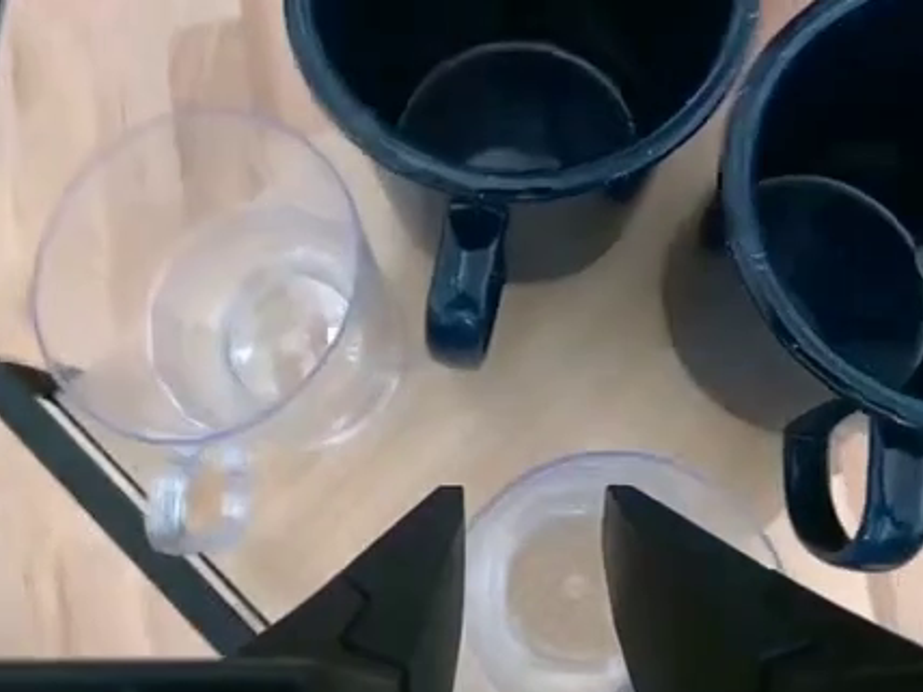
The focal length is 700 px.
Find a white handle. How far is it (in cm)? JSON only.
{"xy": [188, 531], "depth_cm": 15.6}
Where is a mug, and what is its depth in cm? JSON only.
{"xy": [514, 104], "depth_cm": 23.5}
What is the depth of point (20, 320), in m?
0.384
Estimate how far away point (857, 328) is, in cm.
22.2
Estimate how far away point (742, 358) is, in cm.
21.8
